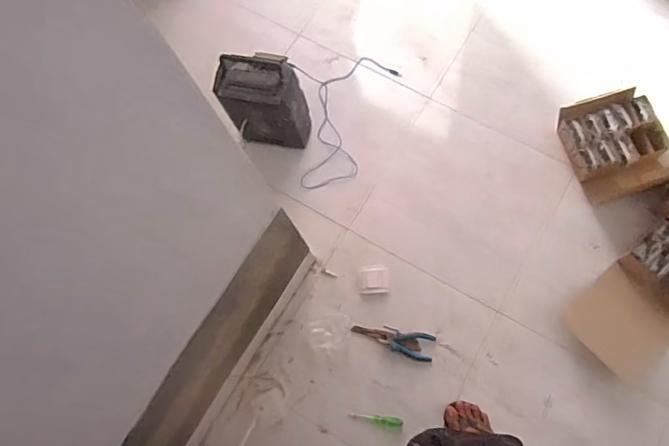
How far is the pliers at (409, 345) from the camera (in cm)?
129.7
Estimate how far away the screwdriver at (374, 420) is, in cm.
125.5
